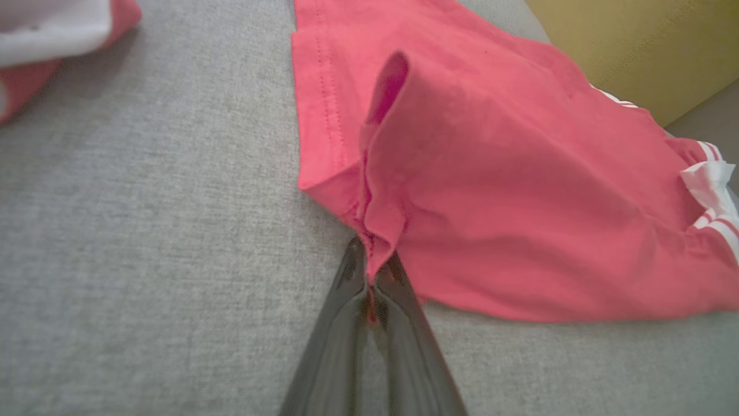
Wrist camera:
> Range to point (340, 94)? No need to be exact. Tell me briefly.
Close to 12 centimeters.
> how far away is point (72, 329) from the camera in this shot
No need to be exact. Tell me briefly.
I'd estimate 6 centimeters.
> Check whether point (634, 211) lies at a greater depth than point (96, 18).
yep
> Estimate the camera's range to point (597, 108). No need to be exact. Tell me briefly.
Its depth is about 25 centimeters.
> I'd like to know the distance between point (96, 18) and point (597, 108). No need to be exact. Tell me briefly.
About 34 centimeters.
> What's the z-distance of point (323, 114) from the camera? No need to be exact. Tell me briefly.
Looks like 12 centimeters.
